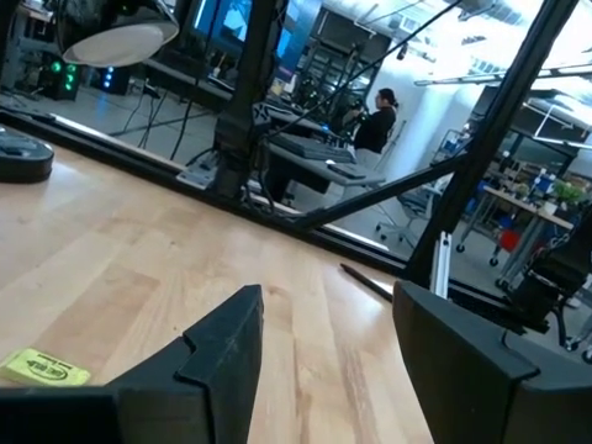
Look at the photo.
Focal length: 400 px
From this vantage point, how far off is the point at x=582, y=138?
182.2 inches
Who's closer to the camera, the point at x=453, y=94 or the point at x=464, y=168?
the point at x=464, y=168
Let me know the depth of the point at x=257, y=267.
19.8 inches
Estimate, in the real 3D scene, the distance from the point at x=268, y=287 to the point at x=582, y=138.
214.0 inches
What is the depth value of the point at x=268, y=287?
18.2 inches
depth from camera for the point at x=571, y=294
27.5 inches
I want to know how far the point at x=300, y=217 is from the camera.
26.8 inches
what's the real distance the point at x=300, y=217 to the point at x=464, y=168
10.9 inches
